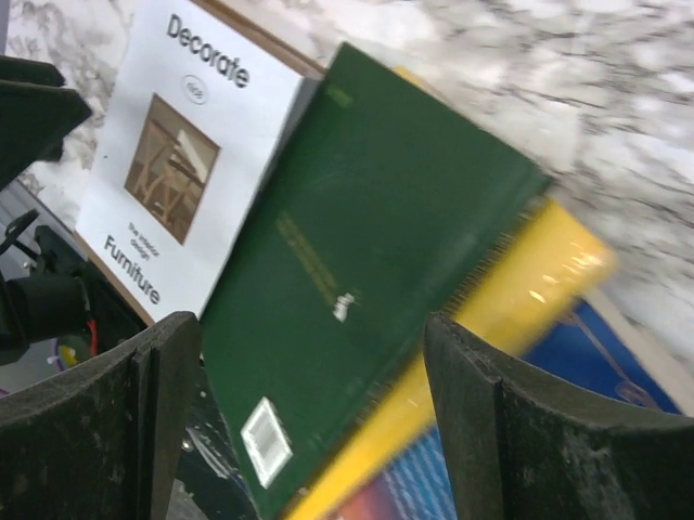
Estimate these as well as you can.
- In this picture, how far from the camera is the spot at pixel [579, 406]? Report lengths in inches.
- 2.9 inches.
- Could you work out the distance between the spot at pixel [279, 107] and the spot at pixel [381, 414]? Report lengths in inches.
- 6.5 inches.
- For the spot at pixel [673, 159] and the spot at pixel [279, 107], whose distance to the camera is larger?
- The spot at pixel [279, 107].
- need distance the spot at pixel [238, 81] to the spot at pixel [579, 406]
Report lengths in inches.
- 9.9 inches.
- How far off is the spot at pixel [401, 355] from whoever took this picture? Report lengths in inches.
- 7.8 inches.
